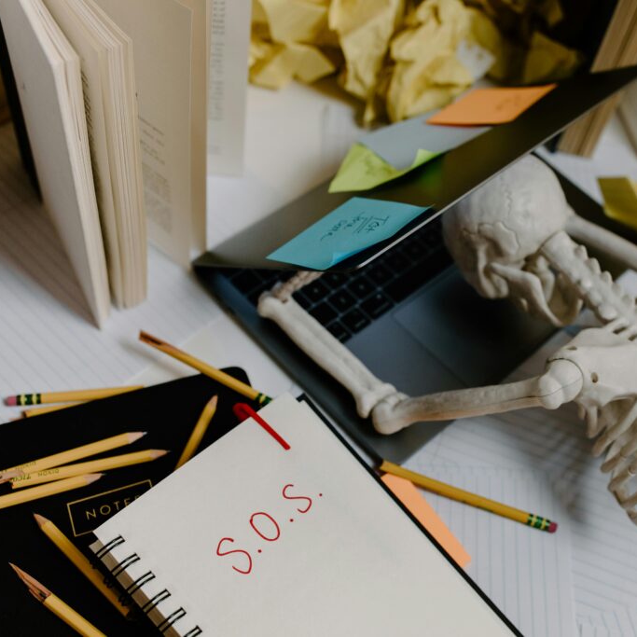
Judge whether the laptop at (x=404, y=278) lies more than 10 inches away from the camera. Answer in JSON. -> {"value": true}
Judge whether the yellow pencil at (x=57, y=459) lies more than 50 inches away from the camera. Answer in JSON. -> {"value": false}
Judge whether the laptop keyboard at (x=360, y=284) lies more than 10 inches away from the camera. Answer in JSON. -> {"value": true}
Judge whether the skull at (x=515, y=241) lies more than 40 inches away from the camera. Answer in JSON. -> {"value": false}
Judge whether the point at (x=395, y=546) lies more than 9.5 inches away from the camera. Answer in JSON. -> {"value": true}
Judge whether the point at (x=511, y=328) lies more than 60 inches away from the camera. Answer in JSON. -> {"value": false}
